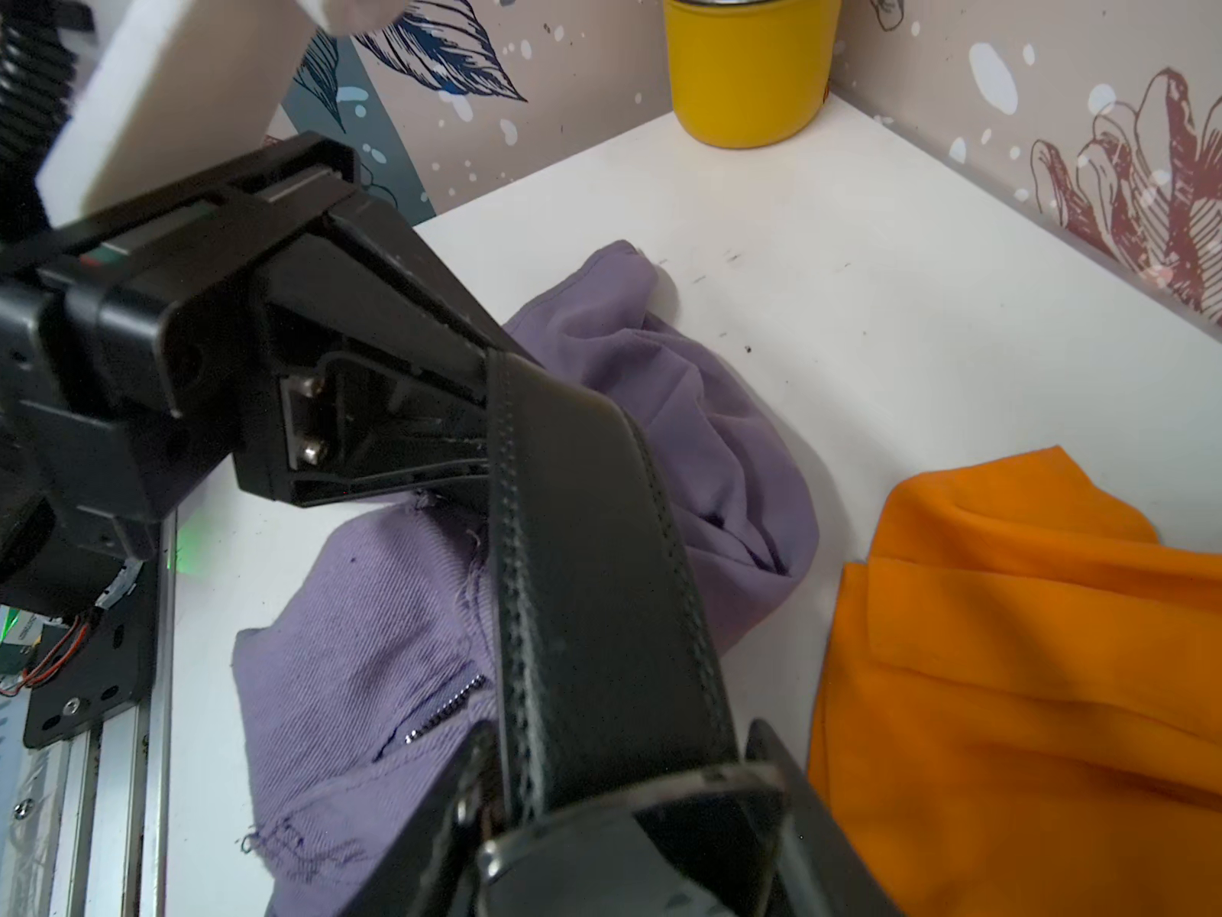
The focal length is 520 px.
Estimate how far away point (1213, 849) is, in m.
0.18
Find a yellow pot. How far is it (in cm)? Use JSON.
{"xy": [749, 49], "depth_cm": 44.3}
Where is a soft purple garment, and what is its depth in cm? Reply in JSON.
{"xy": [377, 641], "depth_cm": 16.2}
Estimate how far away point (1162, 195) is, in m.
0.37
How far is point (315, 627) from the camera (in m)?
0.17
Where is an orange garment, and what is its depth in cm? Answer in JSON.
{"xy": [1085, 714], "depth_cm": 22.0}
